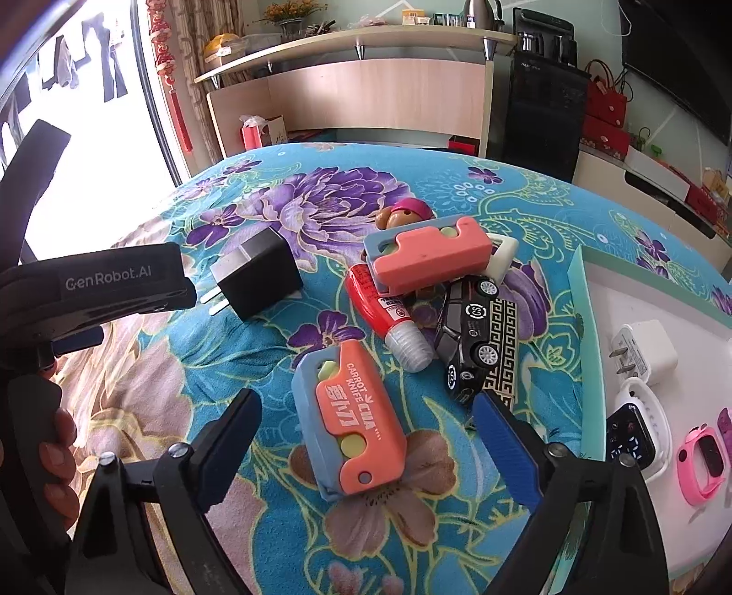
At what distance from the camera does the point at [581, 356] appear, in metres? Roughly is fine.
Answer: around 0.13 metres
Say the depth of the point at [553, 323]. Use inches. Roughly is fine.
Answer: around 6 inches
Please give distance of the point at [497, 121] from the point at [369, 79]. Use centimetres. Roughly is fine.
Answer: around 66 centimetres
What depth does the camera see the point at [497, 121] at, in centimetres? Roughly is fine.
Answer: around 102 centimetres
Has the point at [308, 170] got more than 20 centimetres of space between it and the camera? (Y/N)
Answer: Y
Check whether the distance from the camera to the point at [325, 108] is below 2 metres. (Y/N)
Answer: Y
